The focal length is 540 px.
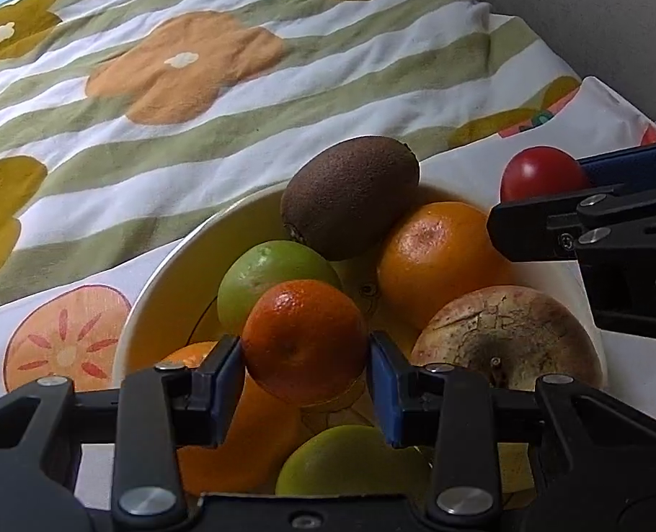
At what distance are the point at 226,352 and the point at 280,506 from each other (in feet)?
0.229

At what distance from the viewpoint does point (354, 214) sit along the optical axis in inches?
8.95

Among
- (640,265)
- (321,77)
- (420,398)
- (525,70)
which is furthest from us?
(321,77)

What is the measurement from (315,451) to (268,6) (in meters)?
0.794

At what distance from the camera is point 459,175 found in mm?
308

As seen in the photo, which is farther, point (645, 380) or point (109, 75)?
point (109, 75)

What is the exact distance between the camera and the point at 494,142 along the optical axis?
0.325m

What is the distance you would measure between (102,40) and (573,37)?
816 millimetres

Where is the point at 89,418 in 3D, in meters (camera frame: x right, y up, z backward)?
(-0.046, -0.031, -0.095)

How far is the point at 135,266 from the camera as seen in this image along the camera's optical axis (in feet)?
0.943

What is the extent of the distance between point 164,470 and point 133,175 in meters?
0.564

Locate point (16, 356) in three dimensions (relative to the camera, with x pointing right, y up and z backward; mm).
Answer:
(-166, -52, -252)

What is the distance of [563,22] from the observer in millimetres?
823

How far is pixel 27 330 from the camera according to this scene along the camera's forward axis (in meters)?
0.262

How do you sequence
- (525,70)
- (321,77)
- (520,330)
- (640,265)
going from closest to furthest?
1. (640,265)
2. (520,330)
3. (525,70)
4. (321,77)

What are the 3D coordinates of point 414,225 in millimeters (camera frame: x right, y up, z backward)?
(37, 17, -226)

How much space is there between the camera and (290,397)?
0.144 m

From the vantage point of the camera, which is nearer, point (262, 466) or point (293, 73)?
point (262, 466)

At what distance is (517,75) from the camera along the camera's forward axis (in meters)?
0.615

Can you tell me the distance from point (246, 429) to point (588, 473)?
0.129 m

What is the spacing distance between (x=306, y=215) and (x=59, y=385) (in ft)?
0.492

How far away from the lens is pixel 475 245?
0.700 ft

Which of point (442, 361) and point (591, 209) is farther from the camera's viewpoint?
point (442, 361)
